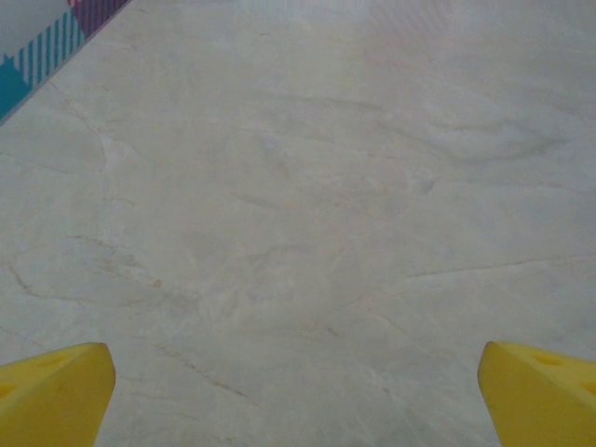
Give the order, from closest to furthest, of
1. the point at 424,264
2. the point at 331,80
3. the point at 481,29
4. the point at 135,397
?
the point at 135,397, the point at 424,264, the point at 331,80, the point at 481,29

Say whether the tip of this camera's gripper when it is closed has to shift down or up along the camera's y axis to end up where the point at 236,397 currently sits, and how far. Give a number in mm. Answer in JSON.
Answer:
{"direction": "down", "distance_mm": 26}

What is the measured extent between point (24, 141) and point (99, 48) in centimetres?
10.1

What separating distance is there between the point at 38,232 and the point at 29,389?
0.136 metres

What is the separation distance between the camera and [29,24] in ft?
1.020

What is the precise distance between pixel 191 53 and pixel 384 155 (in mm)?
164

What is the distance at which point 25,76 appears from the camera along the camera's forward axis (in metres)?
0.312

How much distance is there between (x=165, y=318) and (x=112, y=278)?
0.109ft

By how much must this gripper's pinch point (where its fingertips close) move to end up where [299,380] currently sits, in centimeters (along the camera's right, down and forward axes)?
(0.2, 2.1, 3.9)

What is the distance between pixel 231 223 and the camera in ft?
0.568

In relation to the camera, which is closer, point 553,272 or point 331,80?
point 553,272

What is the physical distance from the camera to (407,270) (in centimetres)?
15.5

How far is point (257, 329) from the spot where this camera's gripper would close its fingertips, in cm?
5.3

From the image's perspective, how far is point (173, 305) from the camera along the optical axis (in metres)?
0.151

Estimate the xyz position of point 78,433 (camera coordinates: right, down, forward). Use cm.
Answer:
(-4.7, 4.6, 8.0)

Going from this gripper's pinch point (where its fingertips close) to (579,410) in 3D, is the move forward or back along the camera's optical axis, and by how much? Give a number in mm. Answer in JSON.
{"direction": "back", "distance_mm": 30}

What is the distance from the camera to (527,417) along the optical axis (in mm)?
76

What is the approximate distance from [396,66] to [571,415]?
0.224 metres

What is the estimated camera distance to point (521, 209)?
16.9 cm

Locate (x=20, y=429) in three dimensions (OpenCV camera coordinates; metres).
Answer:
(-0.048, 0.036, 0.064)

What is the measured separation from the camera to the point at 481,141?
196mm

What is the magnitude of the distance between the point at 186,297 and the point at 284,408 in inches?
2.34

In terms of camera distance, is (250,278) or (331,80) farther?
(331,80)

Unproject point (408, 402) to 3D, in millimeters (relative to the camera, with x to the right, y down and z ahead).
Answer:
(40, 62, 126)

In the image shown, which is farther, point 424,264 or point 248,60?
point 248,60

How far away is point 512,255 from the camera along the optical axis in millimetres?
156

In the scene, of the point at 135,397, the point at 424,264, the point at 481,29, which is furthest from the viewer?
the point at 481,29
